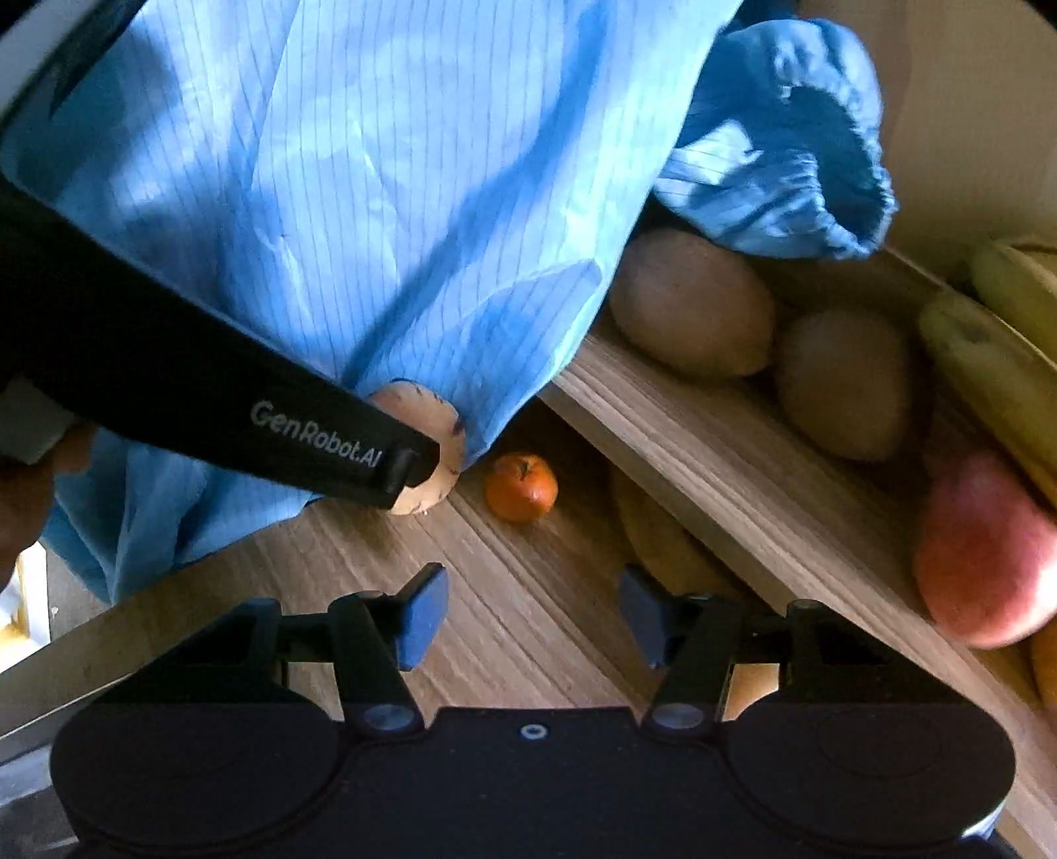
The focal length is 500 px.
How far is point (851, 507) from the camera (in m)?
0.13
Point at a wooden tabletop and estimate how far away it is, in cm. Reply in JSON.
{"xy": [516, 595], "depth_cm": 17.6}
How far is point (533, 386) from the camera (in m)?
0.16
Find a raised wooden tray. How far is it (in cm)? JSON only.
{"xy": [694, 450], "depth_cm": 14.6}
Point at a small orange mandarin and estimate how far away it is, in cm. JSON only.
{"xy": [520, 487], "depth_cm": 19.0}
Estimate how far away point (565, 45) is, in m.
0.11
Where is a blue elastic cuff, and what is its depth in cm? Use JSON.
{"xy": [793, 146], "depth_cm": 11.9}
